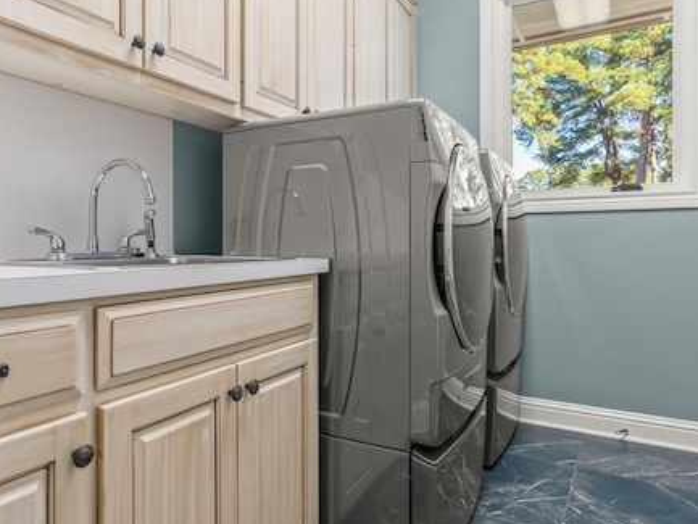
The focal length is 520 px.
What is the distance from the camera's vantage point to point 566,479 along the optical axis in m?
2.18

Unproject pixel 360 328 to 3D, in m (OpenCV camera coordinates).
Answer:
(0.03, 0.19, 1.52)

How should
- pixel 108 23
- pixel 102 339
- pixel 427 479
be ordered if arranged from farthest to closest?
pixel 427 479 → pixel 108 23 → pixel 102 339

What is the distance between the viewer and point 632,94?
8.76 ft

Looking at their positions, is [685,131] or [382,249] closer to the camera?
[382,249]

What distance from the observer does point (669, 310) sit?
2.53 m

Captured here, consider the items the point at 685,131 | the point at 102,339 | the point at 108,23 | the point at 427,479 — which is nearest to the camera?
the point at 102,339

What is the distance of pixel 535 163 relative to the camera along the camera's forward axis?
2.85m

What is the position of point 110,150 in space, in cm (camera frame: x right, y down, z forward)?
(-75, -35, 157)

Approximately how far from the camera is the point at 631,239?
8.46 feet

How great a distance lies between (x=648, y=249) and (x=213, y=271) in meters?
2.24

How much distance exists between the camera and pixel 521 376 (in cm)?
282

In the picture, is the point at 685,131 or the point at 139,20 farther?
the point at 685,131

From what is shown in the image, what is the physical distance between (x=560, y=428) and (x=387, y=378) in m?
1.66

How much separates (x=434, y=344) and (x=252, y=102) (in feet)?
3.12

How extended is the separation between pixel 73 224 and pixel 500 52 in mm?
2389

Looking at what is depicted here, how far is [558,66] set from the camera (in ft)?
9.31

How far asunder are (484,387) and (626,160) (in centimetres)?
151

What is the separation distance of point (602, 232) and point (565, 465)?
1.11 m

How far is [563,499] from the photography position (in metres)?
2.02

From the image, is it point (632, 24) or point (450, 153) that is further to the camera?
point (632, 24)

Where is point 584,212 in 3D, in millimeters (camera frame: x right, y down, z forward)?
(1177, -257, 2663)

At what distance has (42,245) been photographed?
1.40 m
